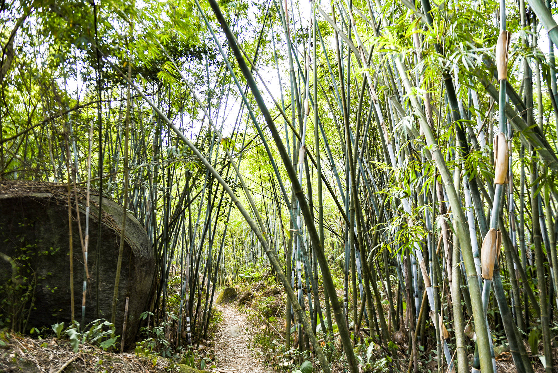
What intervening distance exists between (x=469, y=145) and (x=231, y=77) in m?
2.76

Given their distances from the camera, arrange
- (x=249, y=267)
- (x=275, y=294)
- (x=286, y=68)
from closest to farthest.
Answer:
(x=286, y=68) < (x=275, y=294) < (x=249, y=267)

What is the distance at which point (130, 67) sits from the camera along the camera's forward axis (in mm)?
1609

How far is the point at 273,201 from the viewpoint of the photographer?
7648 millimetres

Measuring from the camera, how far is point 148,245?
291 centimetres

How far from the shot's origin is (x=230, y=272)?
9.84 m

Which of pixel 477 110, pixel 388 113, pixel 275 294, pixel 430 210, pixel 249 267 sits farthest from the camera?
pixel 249 267

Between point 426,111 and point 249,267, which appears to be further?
point 249,267

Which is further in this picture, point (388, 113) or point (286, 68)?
point (286, 68)

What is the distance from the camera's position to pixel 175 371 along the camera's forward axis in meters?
1.99

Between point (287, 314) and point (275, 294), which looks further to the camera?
point (275, 294)

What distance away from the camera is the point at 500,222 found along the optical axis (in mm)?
1254

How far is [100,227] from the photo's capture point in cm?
220

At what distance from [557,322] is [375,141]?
190 centimetres

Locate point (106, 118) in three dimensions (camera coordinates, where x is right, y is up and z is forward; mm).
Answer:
(-1695, 662, 2875)

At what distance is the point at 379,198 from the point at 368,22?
5.30ft

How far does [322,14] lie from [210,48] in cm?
190

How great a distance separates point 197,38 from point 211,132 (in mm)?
891

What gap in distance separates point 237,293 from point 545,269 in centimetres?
553

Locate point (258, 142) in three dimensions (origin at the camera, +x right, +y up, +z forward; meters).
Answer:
(-0.29, 0.61, 4.05)

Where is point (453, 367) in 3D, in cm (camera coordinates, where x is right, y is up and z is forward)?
(68, -70, 113)

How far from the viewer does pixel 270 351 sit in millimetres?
2871

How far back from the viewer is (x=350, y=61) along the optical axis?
1.62 meters
